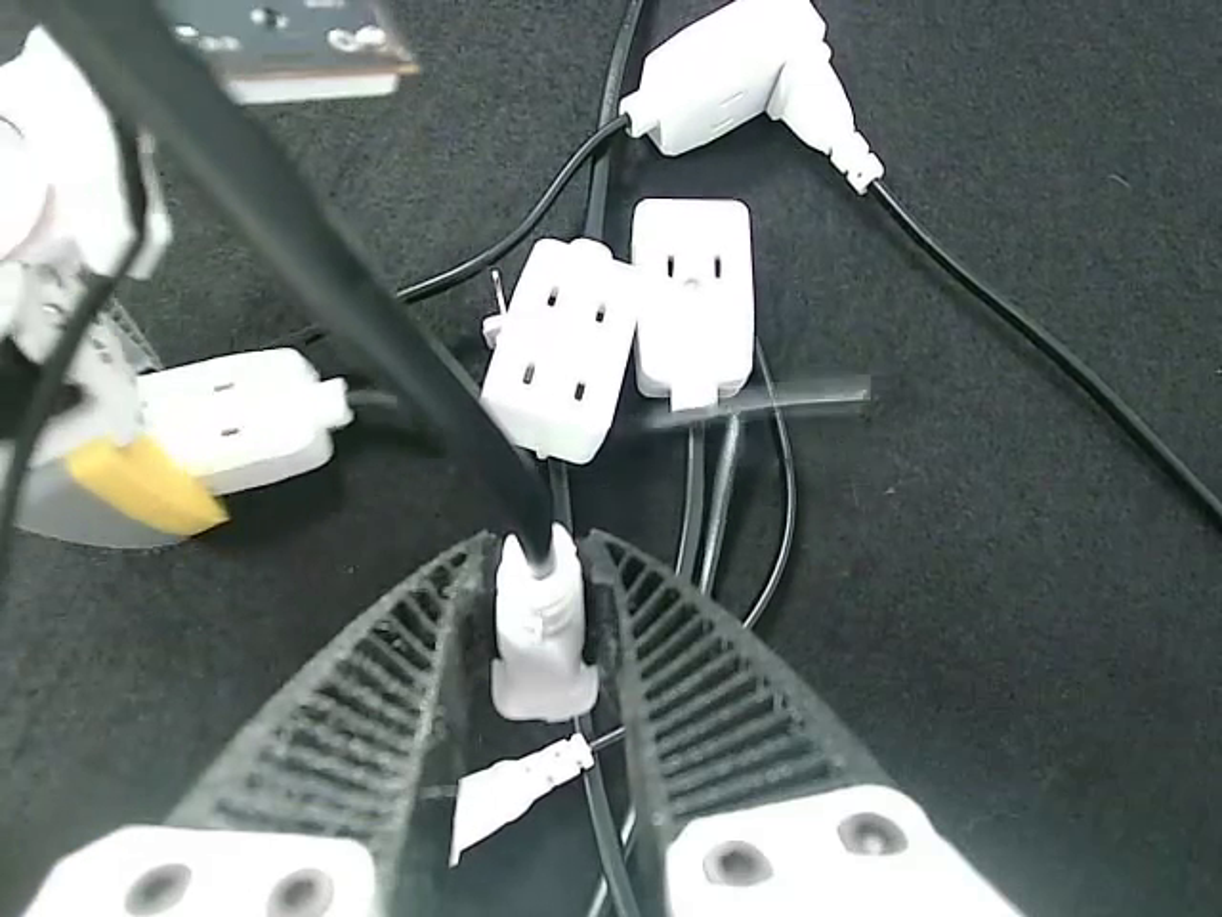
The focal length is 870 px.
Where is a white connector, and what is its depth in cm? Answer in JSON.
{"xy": [734, 73], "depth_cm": 23.0}
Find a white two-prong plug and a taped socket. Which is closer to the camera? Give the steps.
White two-prong plug: at (539, 639), depth ≈ 11.9 cm
Taped socket: at (690, 297), depth ≈ 21.2 cm
Depths: 11.9 < 21.2
Closer: white two-prong plug
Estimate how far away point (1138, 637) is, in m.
0.209
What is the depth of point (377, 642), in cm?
10.4
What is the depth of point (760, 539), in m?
0.216
